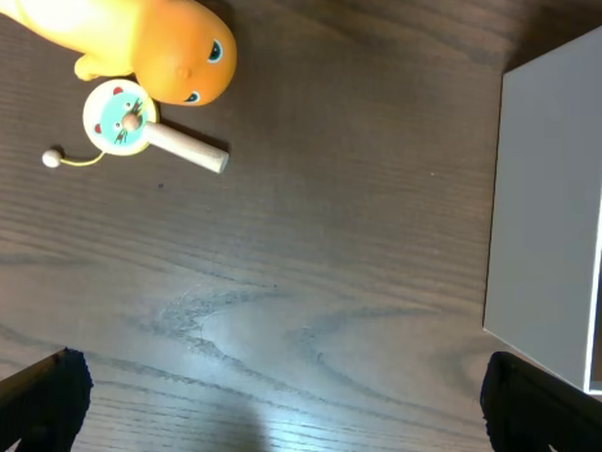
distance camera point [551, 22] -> 30.2 cm
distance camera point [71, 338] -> 29.1 cm
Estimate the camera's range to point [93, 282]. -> 29.0 cm
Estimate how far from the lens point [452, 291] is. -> 31.2 cm
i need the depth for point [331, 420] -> 31.2 cm
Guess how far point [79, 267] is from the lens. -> 28.8 cm
